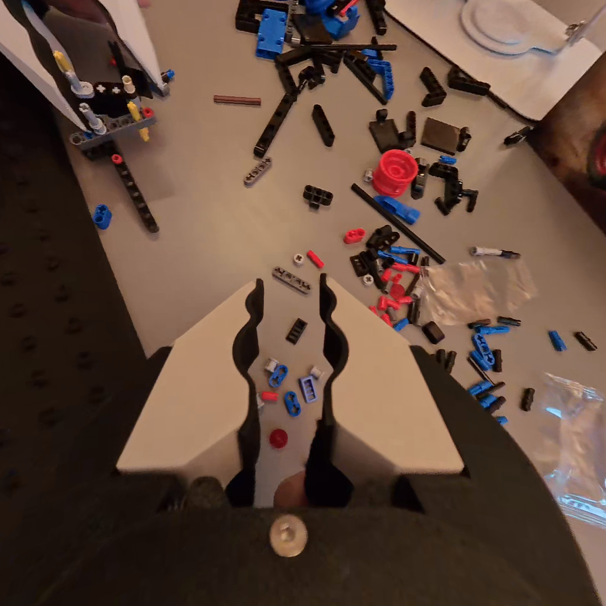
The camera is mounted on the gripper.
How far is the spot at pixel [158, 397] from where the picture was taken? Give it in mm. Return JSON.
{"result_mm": 75}
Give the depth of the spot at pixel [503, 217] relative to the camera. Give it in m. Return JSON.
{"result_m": 0.284}
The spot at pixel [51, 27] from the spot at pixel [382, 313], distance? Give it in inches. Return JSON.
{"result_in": 14.5}
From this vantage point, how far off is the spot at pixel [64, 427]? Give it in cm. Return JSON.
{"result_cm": 16.1}
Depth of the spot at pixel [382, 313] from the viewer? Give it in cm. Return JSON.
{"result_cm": 23.4}
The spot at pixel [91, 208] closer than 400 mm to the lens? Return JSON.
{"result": true}
